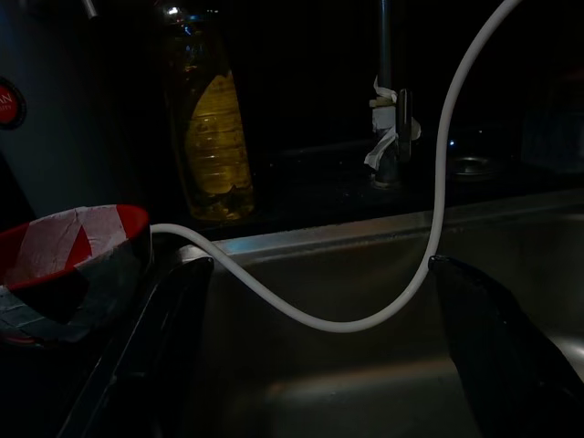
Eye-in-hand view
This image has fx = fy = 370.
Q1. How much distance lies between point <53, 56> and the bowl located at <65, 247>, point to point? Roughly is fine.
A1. 17 centimetres.

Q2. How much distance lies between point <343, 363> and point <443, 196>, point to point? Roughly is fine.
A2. 24 centimetres.

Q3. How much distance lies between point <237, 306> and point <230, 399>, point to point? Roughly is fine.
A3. 12 centimetres.

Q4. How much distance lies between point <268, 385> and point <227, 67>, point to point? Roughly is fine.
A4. 37 centimetres.

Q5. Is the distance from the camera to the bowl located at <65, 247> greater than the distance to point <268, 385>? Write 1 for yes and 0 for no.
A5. 0

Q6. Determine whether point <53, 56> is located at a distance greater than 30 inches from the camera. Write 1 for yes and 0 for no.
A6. 0

